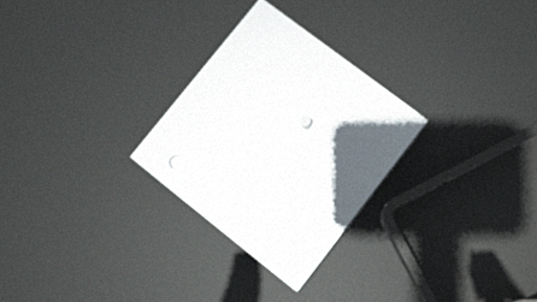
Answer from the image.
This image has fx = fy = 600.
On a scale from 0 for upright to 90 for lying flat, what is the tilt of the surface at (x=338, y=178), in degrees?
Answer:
90°
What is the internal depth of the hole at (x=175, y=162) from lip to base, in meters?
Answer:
0.004 m
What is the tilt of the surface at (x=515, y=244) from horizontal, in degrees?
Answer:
0°
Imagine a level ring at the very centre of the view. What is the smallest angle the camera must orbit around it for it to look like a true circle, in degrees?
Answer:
12°
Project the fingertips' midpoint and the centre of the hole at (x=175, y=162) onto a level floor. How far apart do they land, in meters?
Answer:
0.076 m
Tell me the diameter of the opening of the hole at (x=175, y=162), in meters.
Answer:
0.006 m
